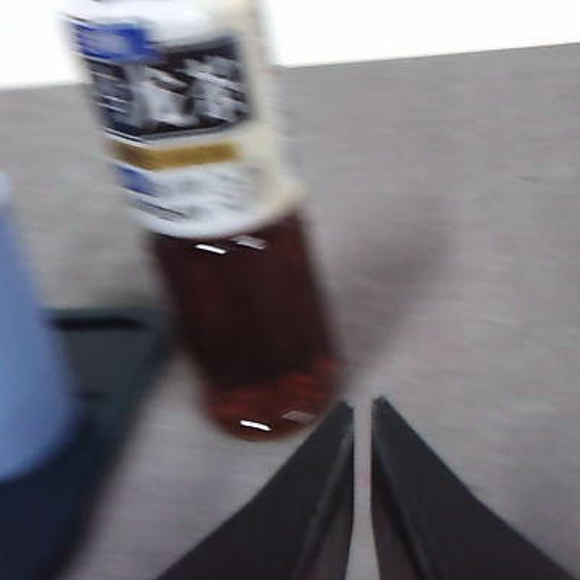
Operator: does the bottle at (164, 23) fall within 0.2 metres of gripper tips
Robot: Yes
